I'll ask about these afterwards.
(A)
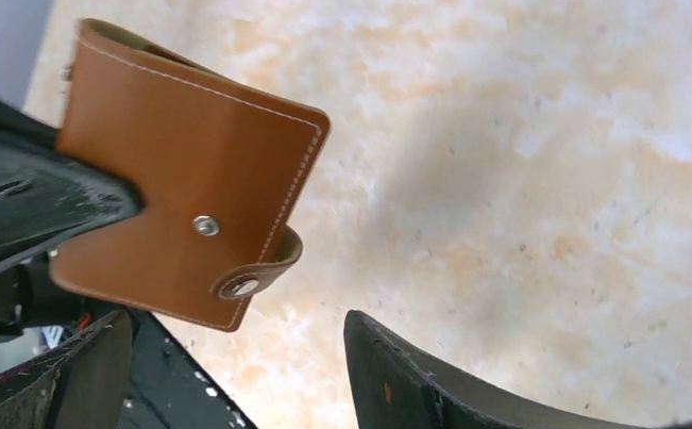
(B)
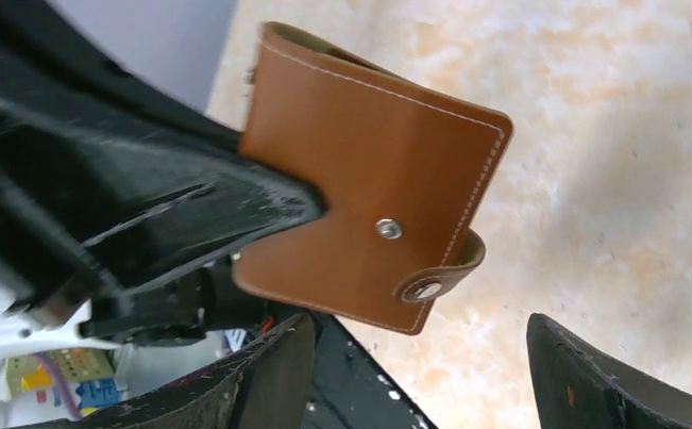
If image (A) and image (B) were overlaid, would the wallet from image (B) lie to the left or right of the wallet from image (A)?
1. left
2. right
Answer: 2
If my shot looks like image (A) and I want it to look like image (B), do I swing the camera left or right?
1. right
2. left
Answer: 2
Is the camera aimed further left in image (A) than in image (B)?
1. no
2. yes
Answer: 1
